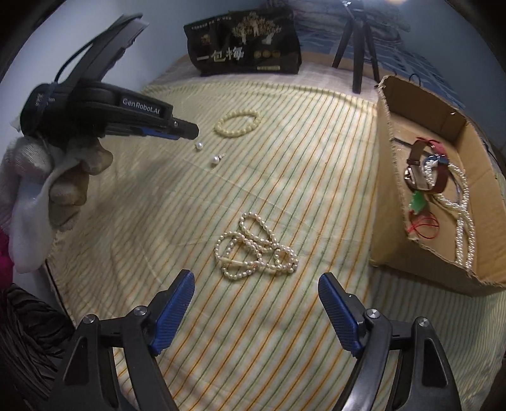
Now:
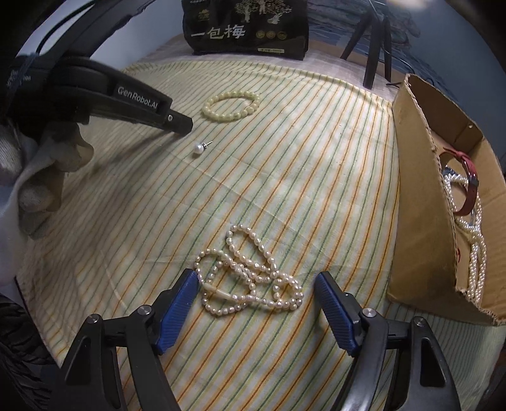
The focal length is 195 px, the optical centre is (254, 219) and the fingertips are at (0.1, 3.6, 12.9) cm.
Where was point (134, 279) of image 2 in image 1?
[168, 259]
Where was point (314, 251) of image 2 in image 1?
[306, 228]
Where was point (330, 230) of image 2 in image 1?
[317, 212]
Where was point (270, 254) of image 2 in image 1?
[272, 231]
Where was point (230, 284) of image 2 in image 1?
[243, 255]
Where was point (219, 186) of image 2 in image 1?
[233, 186]
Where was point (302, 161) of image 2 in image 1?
[295, 163]
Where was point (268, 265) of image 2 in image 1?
[270, 239]
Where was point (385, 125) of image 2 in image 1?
[368, 125]
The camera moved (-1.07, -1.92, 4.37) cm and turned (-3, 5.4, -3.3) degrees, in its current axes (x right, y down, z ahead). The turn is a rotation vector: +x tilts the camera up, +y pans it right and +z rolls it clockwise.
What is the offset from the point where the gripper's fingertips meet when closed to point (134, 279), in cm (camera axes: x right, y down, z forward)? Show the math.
Match in image 1: (168, 259)
Lens distortion: too large to triangulate
Estimated depth ≈ 11.5 cm
Right of the camera ≈ -8.6 cm
Down from the camera ≈ 4.3 cm
Offset = (right, down, depth) - fingertips = (-8.6, 4.3, 11.5) - (0.1, 3.6, 12.9) = (-8.7, 0.7, -1.4) cm
Is that point where the fingertips would close? no
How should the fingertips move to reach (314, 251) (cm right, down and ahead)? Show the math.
Match in image 1: (306, 228)
Lens distortion: small
With the camera's turn undone = (306, 228) rotated by (3, -5.4, 3.3) degrees = (286, 220)
Parallax in y = 220 - 251 = -31 px
Pixels from centre = 220 - 219 = 1 px
Depth = (focal length * move down - pixels from centre * move ahead) / parallax = (195 * (-1.92) - 1 * 4.37) / (-31) = (-374.4 - 4.37) / (-31) = -378.77 / (-31) = 12.2 cm
Right of the camera ≈ 3.9 cm
Down from the camera ≈ 2.1 cm
Offset = (right, down, depth) - fingertips = (3.9, 2.1, 12.2) - (0.1, 3.6, 12.9) = (3.8, -1.5, -0.7) cm
Is that point where the fingertips would close? maybe
